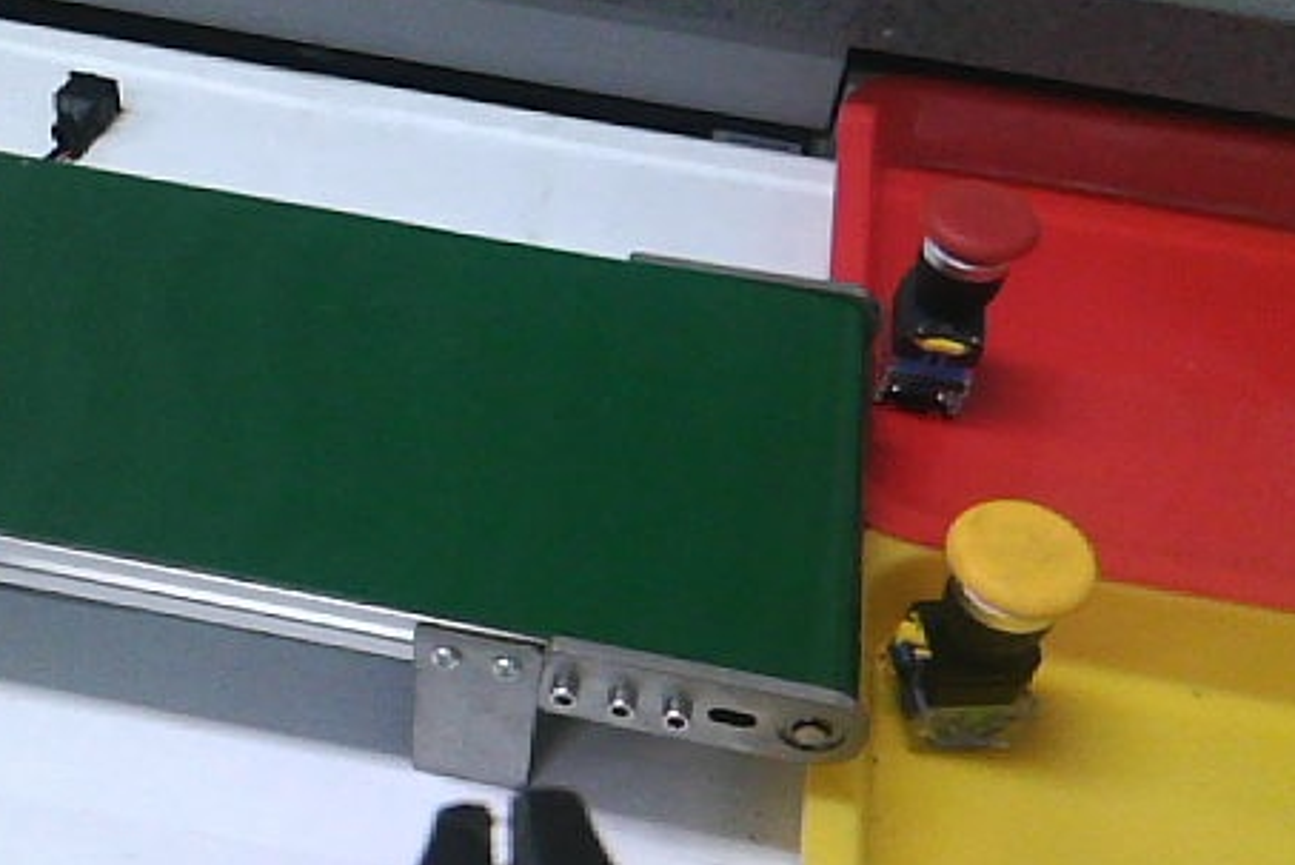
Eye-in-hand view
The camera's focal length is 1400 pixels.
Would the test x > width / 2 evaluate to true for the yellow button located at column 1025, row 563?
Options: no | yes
yes
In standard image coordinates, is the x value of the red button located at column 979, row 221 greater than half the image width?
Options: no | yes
yes
